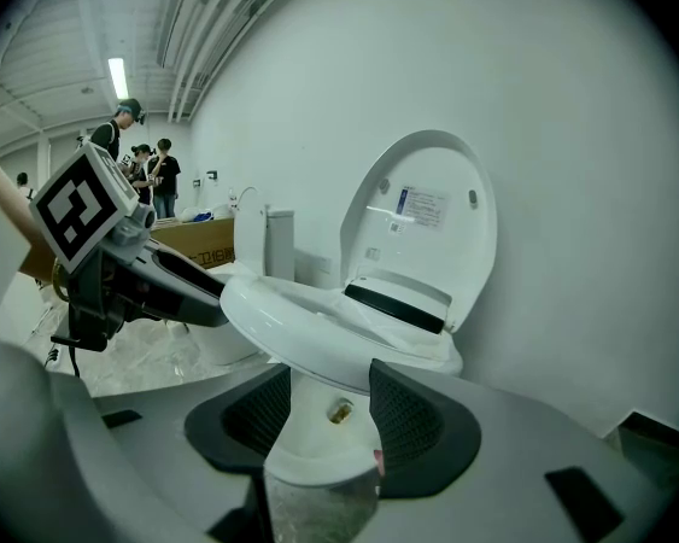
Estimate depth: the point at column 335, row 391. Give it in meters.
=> 0.556 m.
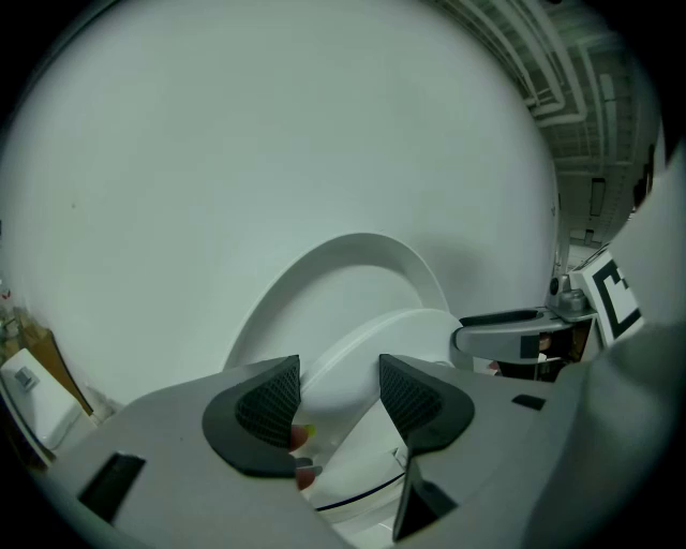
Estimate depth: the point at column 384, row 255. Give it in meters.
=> 0.233 m.
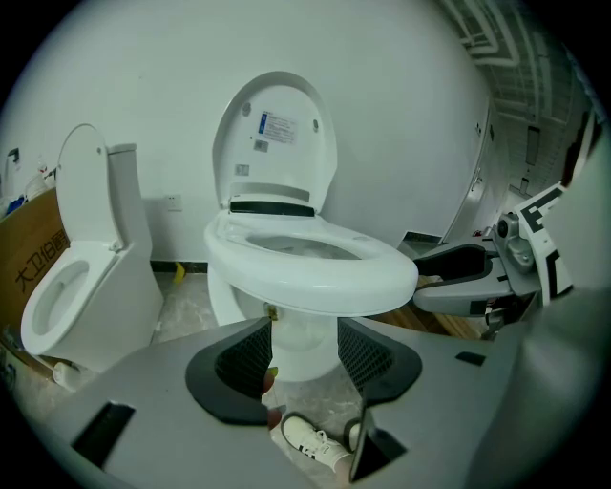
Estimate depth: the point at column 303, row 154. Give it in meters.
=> 0.502 m.
